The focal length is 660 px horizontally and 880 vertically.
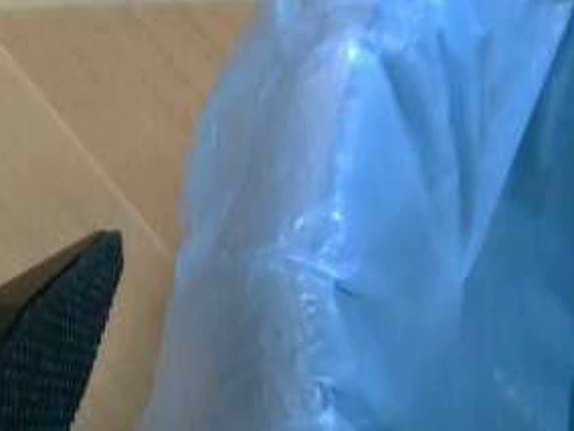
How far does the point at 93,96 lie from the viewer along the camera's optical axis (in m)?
0.386

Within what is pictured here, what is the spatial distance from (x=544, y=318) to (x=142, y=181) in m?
0.220

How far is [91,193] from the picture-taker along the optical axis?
1.213 ft

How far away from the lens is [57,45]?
396mm

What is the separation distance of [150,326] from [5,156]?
0.376ft

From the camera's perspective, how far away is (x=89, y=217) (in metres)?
0.366

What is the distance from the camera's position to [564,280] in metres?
0.266

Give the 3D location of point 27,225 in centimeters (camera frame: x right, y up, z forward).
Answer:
(-14.1, -0.4, 36.5)

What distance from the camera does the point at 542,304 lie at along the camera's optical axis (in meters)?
0.268

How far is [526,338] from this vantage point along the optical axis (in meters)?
0.270

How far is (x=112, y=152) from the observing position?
1.233ft

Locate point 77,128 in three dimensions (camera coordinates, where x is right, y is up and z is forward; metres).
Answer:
(-0.118, 0.037, 0.381)

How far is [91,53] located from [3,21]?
57 millimetres

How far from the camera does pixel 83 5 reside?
40.3 centimetres

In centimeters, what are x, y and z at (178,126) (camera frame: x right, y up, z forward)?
(-6.1, 3.8, 37.9)
